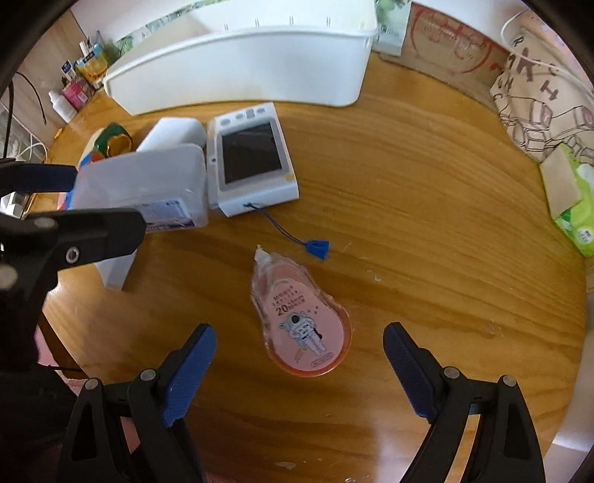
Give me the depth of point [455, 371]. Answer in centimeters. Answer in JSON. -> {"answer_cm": 6.5}
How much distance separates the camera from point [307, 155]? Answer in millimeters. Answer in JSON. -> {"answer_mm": 171}
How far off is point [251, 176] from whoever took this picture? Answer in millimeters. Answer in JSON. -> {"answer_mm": 141}
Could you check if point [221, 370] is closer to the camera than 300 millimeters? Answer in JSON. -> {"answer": true}
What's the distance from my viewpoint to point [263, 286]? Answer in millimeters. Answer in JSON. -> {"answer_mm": 136}
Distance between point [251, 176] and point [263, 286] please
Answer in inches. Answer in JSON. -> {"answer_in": 2.8}
